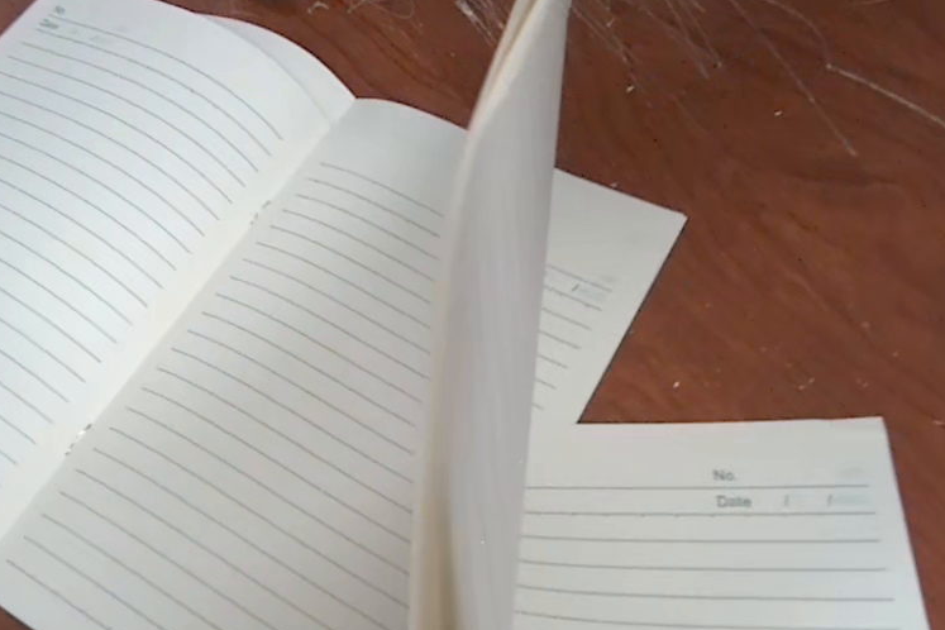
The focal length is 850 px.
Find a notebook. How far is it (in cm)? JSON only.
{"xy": [79, 345], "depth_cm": 29.7}
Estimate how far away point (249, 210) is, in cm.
31.6
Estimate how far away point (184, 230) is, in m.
0.315
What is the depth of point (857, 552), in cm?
23.7
